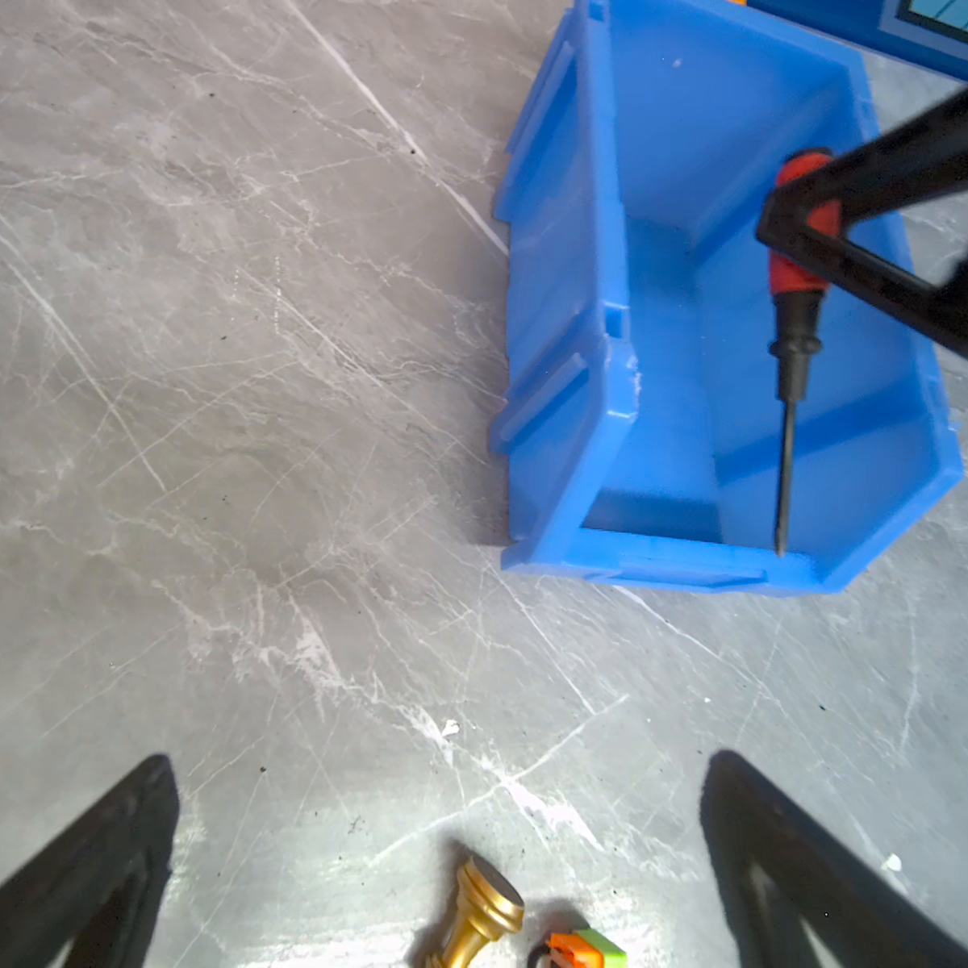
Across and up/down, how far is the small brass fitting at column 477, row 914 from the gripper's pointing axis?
1.2 cm to the right; 13.7 cm down

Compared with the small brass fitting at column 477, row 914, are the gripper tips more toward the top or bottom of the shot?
top

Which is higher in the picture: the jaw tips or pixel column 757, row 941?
the jaw tips

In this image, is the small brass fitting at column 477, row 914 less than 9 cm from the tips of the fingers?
no

